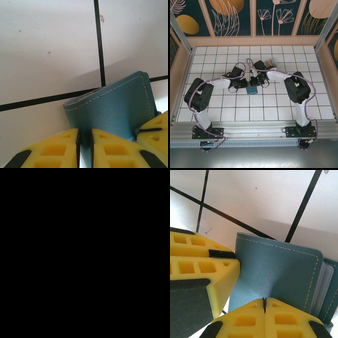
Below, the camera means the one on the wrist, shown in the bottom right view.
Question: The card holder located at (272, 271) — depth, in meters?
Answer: 0.091 meters from the camera.

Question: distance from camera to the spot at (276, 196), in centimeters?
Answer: It's roughly 10.1 centimeters from the lens.

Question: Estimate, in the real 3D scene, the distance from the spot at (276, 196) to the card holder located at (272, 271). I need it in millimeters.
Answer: Around 55 millimeters.

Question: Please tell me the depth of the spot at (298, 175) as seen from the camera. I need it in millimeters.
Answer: It's about 91 millimeters away.

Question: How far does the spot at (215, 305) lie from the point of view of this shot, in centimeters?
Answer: Around 8.3 centimeters.

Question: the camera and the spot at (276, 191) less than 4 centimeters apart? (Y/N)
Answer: N

